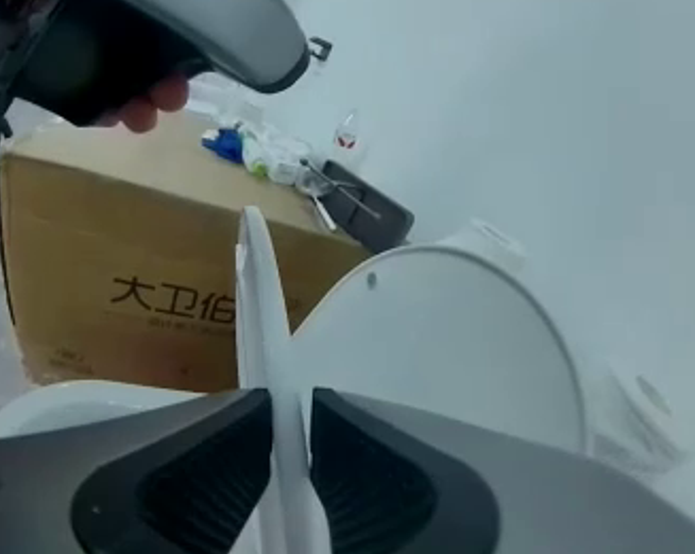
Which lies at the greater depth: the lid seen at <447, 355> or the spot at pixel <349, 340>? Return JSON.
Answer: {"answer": "spot at pixel <349, 340>"}
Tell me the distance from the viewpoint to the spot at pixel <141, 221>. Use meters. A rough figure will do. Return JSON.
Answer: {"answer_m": 0.45}
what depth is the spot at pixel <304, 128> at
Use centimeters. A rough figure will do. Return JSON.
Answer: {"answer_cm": 156}
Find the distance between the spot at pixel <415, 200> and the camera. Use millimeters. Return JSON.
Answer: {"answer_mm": 784}
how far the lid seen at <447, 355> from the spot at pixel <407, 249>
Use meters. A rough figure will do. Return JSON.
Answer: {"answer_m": 0.13}
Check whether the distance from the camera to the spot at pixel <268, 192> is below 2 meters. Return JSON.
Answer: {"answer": true}
